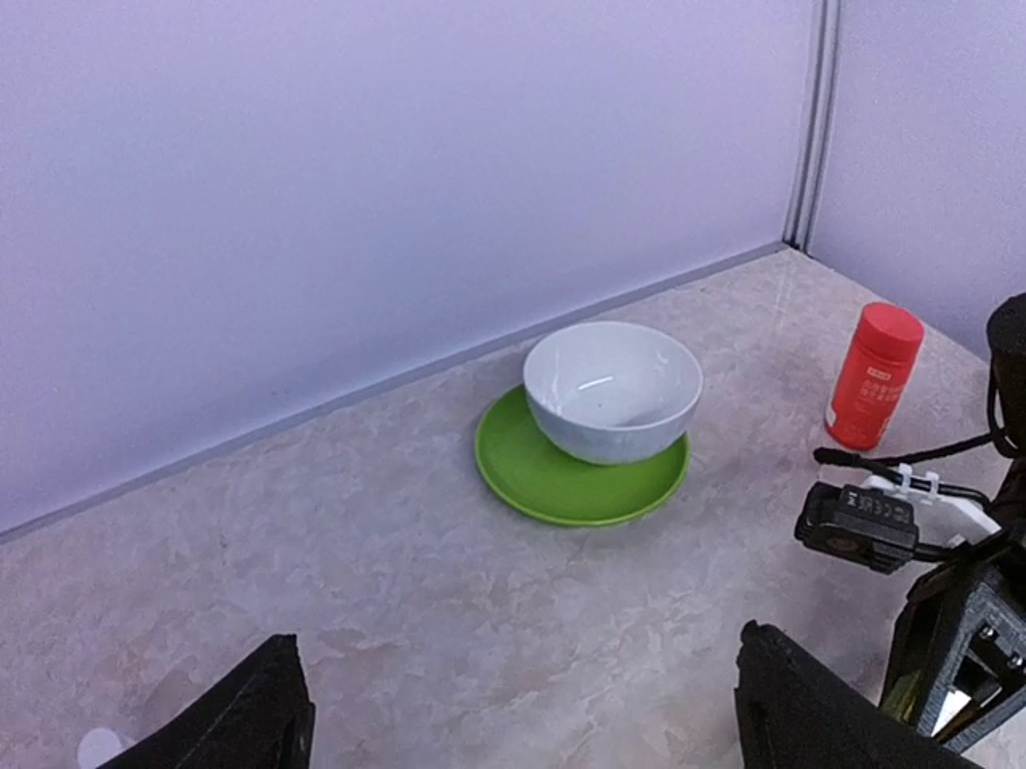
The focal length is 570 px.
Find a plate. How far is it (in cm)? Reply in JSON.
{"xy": [553, 487], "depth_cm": 37.7}
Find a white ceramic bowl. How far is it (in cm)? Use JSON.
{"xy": [614, 388], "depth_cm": 41.2}
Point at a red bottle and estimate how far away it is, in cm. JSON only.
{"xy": [888, 335], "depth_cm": 33.3}
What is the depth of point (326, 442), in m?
0.43
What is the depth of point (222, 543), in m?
0.35
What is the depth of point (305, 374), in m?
0.47
